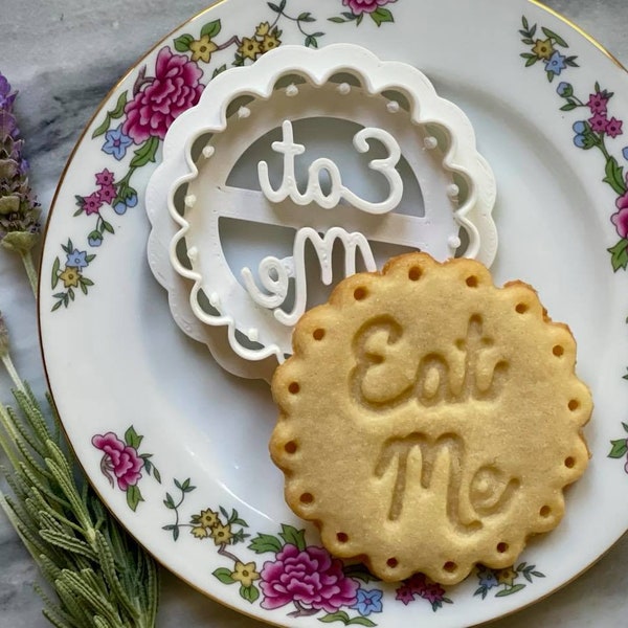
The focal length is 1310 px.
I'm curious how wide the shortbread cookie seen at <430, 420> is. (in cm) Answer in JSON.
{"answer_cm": 7.4}

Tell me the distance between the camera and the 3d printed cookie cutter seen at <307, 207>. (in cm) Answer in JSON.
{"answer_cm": 31.1}

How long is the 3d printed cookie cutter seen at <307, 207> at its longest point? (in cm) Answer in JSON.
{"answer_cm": 8.1}

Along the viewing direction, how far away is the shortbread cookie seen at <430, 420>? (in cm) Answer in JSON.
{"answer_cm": 30.2}

